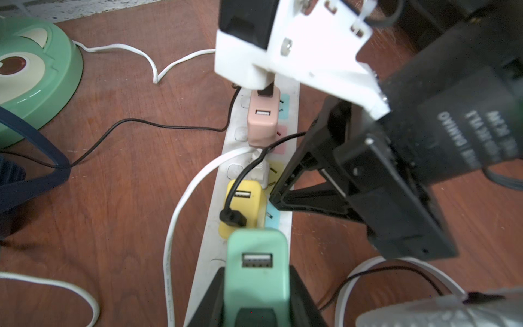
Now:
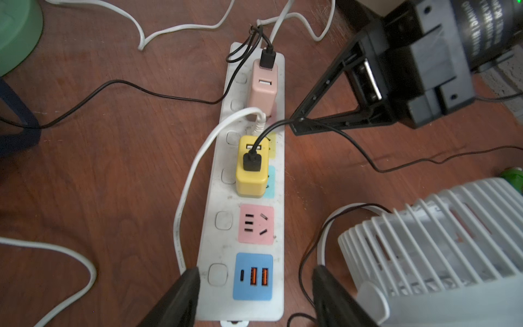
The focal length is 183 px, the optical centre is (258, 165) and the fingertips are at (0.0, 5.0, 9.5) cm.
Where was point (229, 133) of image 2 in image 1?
[230, 167]
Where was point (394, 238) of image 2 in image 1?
out of view
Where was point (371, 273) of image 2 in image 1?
out of view
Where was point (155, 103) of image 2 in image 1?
[166, 135]
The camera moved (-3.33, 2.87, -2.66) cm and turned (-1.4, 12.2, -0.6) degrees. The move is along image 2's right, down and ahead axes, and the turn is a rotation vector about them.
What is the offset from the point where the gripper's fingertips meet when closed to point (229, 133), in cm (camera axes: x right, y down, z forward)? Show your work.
In image 1: (230, 167)
Lens distortion: small
Without the rotation = (230, 167) rotated by (1.4, -12.2, 0.6) degrees = (188, 162)
Parallax in x = 188 − 229 = -41 px
Pixels from centre = 188 − 258 = -70 px
Depth = (focal length × move right − pixels from centre × move ahead) / parallax = (183 × (-3.33) − (-70) × (-2.66)) / (-41) = (-609.39 − 186.2) / (-41) = -795.59 / (-41) = 19.4 cm
Right of the camera ≈ -3.1 cm
Down from the camera ≈ -3.2 cm
Offset = (right, down, depth) − fingertips = (-3.1, -3.2, 19.4) − (0.0, 5.0, 9.5) = (-3.1, -8.2, 9.9) cm
Between the fingers? no
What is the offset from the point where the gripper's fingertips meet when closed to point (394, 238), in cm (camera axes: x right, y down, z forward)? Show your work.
In image 1: out of view, so can't triangulate
Depth by eye ≈ 12.7 cm
Right of the camera ≈ 9.5 cm
Down from the camera ≈ 4.7 cm
Offset = (right, down, depth) − fingertips = (9.5, 4.7, 12.7) − (0.0, 5.0, 9.5) = (9.5, -0.3, 3.2) cm
Between the fingers? no
